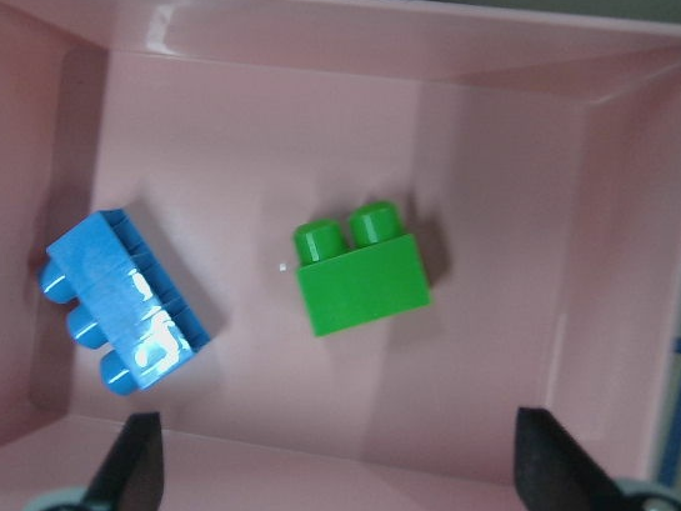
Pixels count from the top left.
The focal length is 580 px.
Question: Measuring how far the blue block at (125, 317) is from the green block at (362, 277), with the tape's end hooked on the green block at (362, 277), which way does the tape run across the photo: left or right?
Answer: left

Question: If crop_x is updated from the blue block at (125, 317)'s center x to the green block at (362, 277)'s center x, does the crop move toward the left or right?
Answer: right

